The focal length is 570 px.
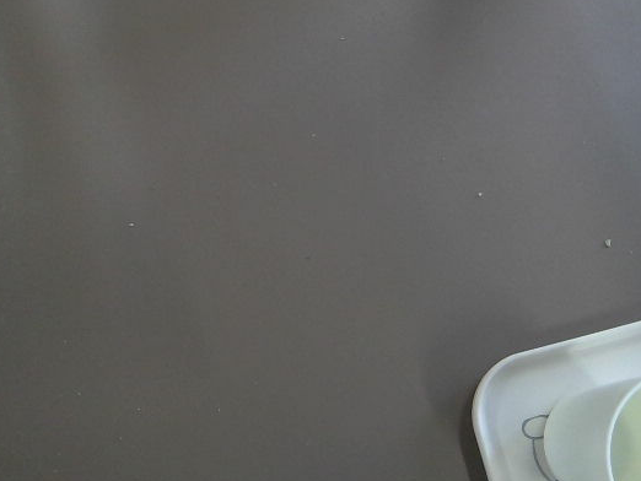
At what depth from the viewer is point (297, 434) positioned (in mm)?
302

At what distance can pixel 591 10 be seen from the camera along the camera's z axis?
379 mm

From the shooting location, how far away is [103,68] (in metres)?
0.346

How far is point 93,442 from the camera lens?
29.5 centimetres

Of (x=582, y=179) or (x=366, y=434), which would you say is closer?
(x=366, y=434)

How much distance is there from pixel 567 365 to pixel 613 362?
28 mm

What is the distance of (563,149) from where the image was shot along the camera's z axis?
0.353 metres

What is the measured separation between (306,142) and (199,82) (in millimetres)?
74

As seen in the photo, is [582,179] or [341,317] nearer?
[341,317]

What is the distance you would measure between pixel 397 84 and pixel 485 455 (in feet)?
0.731

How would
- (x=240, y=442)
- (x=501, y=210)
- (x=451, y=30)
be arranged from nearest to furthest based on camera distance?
1. (x=240, y=442)
2. (x=501, y=210)
3. (x=451, y=30)

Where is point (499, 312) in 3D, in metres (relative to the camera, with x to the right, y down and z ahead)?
(0.103, 0.041, 0.325)

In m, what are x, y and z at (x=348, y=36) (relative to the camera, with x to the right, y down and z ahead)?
(0.017, -0.129, 0.362)

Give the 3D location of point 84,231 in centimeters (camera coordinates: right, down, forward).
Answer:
(-13.1, -0.5, 32.2)

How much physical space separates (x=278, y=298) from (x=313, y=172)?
7.8 centimetres

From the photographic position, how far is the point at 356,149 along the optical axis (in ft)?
1.128

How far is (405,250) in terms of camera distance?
330 millimetres

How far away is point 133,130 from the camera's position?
0.338 metres

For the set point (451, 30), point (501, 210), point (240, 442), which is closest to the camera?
point (240, 442)

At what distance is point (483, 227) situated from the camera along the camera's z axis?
0.337 meters

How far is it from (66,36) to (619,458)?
15.73 inches

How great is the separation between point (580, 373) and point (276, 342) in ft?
0.564

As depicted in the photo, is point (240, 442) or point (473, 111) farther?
point (473, 111)
